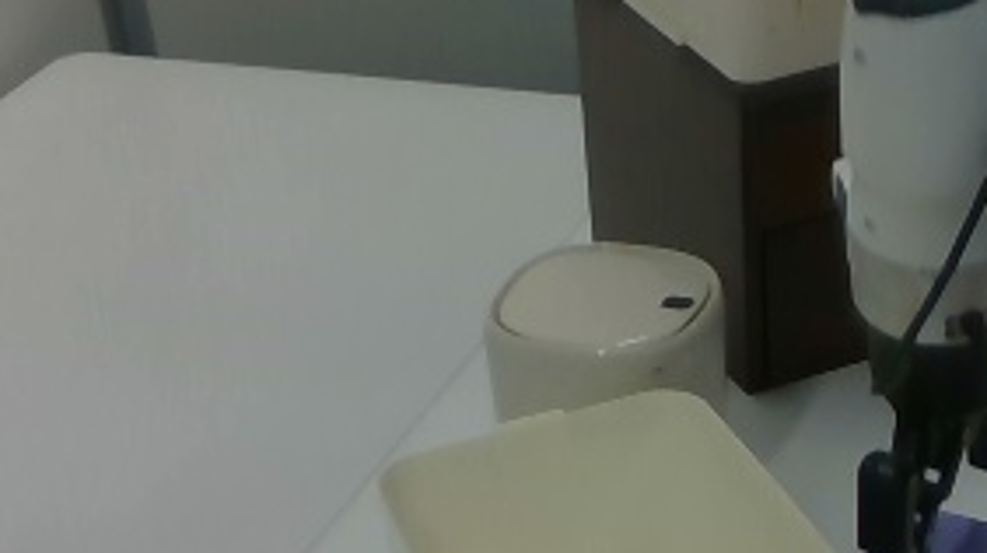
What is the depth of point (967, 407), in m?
1.028
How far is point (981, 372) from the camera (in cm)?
101.3
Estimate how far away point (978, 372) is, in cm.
101.2
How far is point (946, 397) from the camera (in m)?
1.022
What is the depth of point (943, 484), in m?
1.066
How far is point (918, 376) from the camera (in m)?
1.017
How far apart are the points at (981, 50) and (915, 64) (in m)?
0.027
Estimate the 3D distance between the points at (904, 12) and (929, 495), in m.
0.277
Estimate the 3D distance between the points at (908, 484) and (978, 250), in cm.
13.4
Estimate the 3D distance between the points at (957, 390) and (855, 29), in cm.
19.9
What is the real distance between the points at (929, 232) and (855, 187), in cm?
4.3
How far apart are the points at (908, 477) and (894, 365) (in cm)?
5.5
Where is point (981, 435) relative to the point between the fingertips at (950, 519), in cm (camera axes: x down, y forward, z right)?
-4.5, 0.5, 1.8
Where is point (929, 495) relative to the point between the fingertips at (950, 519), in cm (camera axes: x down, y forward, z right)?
-1.0, -7.3, -2.2
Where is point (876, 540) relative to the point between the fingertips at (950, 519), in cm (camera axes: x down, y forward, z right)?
1.3, -7.4, -4.8
